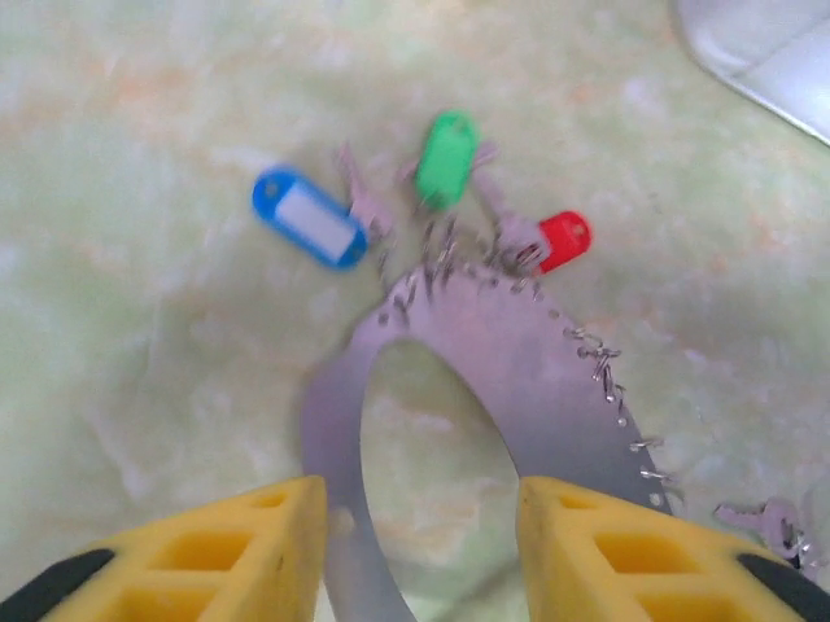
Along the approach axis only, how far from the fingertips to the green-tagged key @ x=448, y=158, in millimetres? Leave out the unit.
152
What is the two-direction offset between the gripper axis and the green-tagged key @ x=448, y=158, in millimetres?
right by 10 and up by 23
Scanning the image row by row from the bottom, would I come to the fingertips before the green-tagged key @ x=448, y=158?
yes
